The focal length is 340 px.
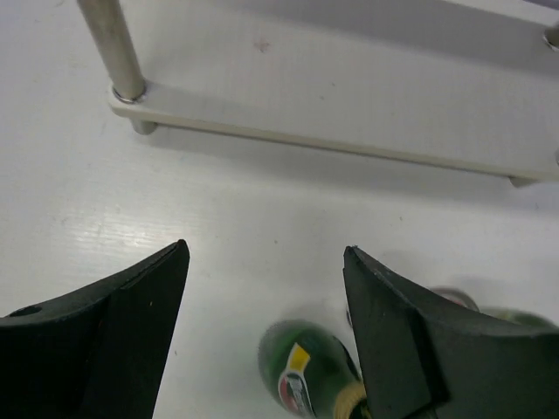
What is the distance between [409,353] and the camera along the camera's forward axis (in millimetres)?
75

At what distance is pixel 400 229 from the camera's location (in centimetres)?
39.1

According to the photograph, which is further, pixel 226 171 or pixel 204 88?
pixel 226 171

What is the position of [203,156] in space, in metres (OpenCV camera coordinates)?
(-0.079, -0.059, 0.366)

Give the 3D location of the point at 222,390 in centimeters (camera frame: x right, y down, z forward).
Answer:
(-5.3, 16.9, 32.0)

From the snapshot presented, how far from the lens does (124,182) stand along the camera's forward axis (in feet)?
1.13

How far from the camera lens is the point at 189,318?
0.33 meters

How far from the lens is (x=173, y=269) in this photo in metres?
0.13

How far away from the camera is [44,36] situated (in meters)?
0.36

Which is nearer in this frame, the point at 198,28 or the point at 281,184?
the point at 198,28

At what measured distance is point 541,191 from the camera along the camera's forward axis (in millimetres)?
442

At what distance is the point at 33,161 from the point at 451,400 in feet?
1.28

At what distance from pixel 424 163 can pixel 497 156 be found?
78mm

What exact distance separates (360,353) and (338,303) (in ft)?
0.81

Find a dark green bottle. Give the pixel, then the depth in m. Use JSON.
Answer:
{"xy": [306, 371], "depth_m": 0.216}

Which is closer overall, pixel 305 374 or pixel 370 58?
pixel 305 374

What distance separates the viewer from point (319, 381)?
20.3 cm

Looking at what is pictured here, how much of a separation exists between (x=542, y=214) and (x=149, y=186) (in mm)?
480
